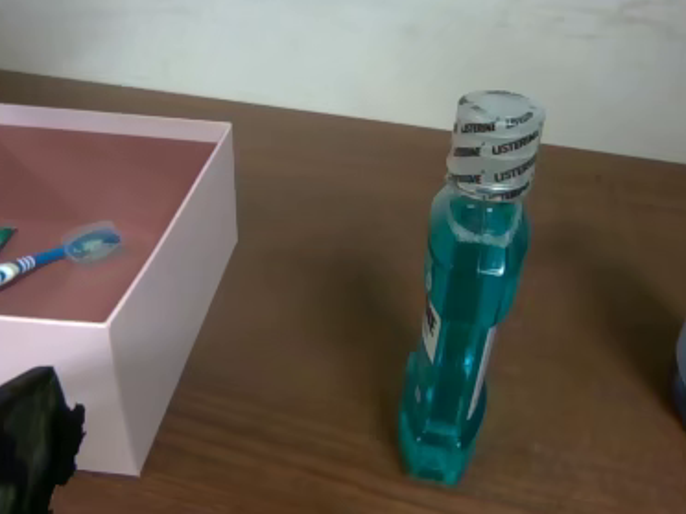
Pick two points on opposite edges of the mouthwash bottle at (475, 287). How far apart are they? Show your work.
Real span ≈ 3.3 cm
Endpoints: (425, 280), (514, 293)
Apparent span = √((514 − 425)² + (293 − 280)²) = 90 px
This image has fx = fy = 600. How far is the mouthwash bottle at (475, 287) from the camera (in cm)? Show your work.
Depth = focal length × real span ÷ apparent span = 600 × 3.3 ÷ 90 = 22.0 cm
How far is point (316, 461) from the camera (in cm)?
28.2
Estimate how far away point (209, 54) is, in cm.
64.7
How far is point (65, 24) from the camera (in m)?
0.664
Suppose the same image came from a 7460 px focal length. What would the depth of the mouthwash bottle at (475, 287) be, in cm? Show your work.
Depth = focal length × real span ÷ apparent span = 7460 × 3.3 ÷ 90 = 273.5 cm
